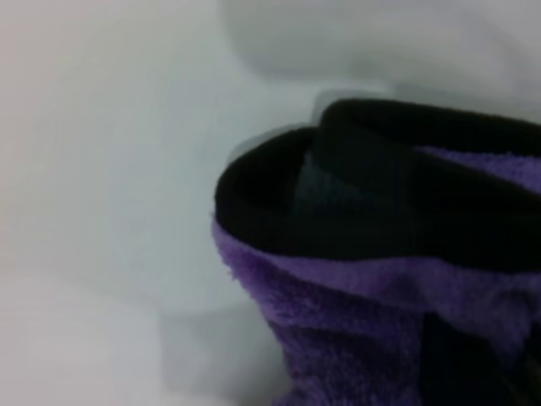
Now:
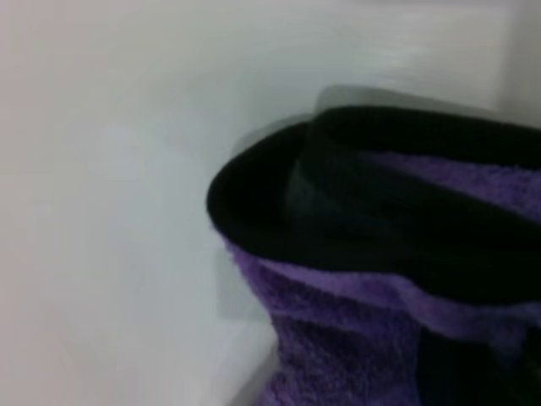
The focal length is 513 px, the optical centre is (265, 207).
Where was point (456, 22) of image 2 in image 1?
out of view
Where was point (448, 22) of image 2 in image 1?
out of view
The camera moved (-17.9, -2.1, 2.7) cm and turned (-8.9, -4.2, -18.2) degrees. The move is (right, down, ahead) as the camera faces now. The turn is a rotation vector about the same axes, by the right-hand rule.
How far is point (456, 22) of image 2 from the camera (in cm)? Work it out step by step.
Match in image 1: out of view, so can't triangulate
Estimated depth ≈ 10.4 cm
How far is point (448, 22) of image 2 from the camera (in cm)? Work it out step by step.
Match in image 1: out of view, so can't triangulate
Estimated depth ≈ 10.4 cm
